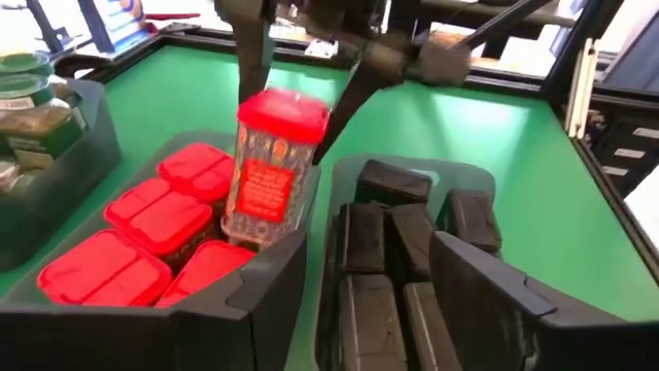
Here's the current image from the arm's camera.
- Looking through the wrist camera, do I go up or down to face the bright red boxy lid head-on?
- Up.
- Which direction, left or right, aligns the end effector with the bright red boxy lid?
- Left.
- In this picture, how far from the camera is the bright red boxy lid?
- 0.189 m.
